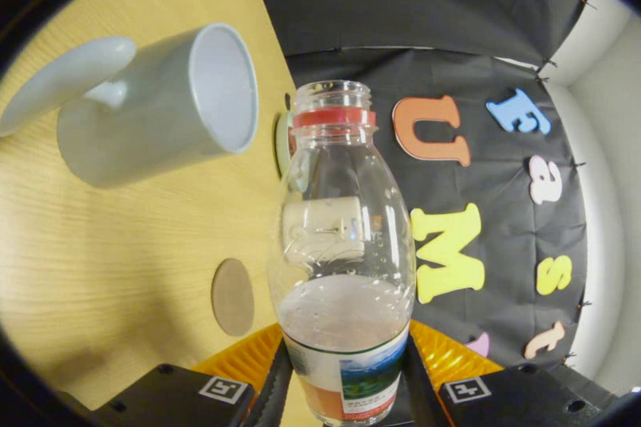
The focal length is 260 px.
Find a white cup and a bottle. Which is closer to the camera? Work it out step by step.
White cup: pixel (184, 75), depth ≈ 6.7 cm
Bottle: pixel (340, 258), depth ≈ 8.9 cm
Depths: 6.7 < 8.9
Closer to the camera: white cup
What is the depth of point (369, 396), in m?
0.099
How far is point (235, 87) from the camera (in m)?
0.111
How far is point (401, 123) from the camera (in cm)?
87.1
